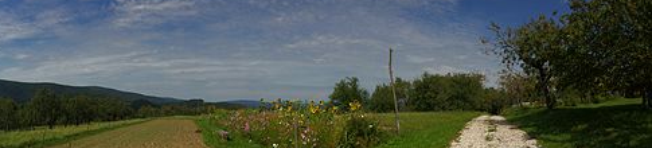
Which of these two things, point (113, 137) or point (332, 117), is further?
point (113, 137)

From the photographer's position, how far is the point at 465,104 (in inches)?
3183

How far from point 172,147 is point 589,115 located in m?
23.9

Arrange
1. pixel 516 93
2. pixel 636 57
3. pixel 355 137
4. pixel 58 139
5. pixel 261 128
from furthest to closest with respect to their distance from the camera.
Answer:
1. pixel 516 93
2. pixel 58 139
3. pixel 261 128
4. pixel 355 137
5. pixel 636 57

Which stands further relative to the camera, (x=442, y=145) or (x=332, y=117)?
(x=332, y=117)

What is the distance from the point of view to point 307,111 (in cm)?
2259

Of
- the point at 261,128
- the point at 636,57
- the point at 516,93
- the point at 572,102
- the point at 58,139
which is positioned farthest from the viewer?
the point at 516,93

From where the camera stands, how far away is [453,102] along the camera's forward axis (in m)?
81.7

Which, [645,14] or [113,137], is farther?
[113,137]

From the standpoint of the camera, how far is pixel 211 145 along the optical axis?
27144 mm

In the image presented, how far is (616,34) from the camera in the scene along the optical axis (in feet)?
52.8

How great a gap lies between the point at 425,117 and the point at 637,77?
83.0ft

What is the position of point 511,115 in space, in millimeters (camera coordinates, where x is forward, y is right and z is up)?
(44092, 16037, -3701)

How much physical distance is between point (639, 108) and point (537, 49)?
7816mm

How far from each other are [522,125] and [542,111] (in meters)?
12.8

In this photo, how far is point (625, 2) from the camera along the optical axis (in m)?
14.0

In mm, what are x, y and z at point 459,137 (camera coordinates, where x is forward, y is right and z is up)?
(23517, 6212, -3121)

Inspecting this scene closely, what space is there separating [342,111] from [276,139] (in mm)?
4420

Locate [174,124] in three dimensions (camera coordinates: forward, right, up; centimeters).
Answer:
(5799, -2043, -673)

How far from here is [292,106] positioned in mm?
23246

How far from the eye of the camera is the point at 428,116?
162 ft

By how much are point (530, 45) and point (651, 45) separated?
71.3 ft

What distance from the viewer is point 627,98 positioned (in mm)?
50613
